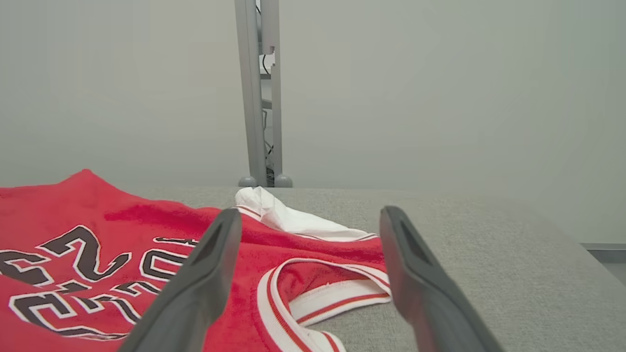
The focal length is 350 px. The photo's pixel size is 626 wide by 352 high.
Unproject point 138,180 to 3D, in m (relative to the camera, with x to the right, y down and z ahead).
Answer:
(-0.366, 0.009, 0.719)

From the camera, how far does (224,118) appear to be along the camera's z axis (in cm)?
67.6

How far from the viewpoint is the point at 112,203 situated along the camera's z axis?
1.094ft

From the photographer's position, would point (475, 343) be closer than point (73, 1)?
Yes

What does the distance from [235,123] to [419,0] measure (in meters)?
0.39

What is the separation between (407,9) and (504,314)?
1.706ft

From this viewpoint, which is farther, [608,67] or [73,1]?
[608,67]

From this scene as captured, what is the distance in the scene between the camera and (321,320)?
232mm

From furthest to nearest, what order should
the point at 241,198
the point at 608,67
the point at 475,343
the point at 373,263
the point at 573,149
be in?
1. the point at 573,149
2. the point at 608,67
3. the point at 241,198
4. the point at 373,263
5. the point at 475,343

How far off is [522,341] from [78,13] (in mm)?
760

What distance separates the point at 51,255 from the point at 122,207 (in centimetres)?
7.6

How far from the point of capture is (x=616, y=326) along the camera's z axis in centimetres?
25.3

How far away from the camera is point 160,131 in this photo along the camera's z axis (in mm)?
682

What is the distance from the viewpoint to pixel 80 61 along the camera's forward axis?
2.035 feet

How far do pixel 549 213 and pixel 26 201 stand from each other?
0.93 metres

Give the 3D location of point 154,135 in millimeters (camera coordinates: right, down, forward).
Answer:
(-316, -81, 685)

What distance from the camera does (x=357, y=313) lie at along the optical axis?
241 mm

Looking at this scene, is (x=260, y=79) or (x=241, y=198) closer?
(x=241, y=198)

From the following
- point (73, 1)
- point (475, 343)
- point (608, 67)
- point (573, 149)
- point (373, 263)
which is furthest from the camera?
point (573, 149)

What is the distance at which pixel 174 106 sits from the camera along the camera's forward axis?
0.66 meters

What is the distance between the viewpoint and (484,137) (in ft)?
2.31

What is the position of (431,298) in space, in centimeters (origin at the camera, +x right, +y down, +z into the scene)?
(2.5, 2.6, 7.2)

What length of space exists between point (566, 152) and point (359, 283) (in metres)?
0.68
